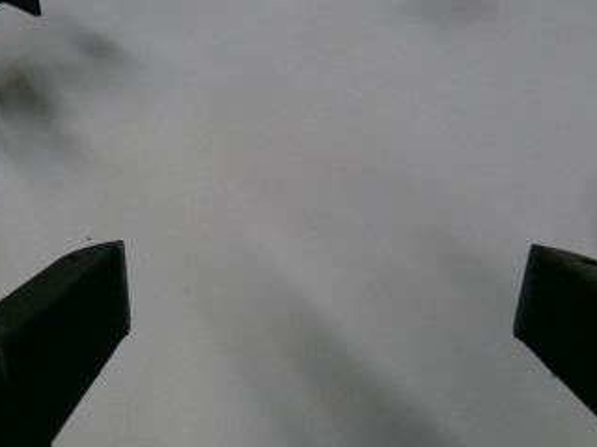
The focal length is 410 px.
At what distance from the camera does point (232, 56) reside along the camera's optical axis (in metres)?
0.303

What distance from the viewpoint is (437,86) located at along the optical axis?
0.245m

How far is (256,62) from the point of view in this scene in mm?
293

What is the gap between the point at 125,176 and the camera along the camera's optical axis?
0.256m

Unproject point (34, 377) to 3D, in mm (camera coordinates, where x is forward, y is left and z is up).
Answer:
(60, 41, -24)

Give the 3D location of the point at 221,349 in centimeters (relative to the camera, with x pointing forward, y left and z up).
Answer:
(18.3, 3.5, -5.7)

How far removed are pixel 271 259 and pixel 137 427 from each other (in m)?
0.095

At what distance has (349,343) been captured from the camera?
0.174m

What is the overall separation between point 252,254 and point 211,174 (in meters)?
0.064

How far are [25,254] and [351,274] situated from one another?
7.69 inches

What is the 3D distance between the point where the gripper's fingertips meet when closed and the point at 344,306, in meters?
0.079

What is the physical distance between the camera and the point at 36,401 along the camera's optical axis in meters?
0.060

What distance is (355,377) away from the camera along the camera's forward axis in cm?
16.6

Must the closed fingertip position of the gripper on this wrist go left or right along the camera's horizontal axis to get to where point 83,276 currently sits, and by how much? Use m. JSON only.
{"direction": "left", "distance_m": 0.043}

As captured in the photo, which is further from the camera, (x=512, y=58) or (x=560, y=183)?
(x=512, y=58)

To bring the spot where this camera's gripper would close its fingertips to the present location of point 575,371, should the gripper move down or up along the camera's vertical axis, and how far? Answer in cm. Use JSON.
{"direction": "down", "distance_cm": 2.3}

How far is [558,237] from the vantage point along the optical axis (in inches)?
7.15

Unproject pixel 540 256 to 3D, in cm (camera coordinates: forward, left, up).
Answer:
(8.9, -5.2, -0.7)

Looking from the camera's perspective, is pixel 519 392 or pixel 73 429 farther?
pixel 73 429

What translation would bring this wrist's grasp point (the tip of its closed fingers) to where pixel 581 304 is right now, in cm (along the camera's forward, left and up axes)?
(-3.3, -5.0, -0.9)

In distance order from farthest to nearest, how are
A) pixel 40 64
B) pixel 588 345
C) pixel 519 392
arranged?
pixel 40 64 > pixel 519 392 > pixel 588 345

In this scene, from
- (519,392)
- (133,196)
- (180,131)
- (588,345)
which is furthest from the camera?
(180,131)

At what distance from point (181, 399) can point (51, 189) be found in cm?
17.7

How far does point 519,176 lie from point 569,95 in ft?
0.204

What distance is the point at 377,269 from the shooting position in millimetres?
190

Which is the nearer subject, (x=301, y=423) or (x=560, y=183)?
(x=301, y=423)

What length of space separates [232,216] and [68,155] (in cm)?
14.6
